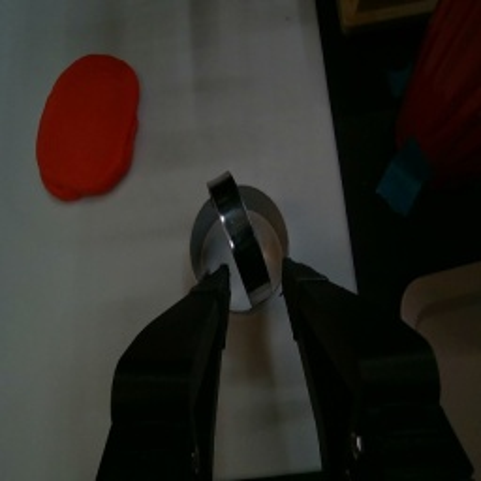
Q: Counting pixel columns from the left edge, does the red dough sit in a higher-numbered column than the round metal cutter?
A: No
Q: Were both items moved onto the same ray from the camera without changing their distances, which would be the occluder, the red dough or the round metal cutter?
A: The round metal cutter
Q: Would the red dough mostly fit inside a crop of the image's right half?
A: No
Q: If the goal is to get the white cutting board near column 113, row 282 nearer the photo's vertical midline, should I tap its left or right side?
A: Left
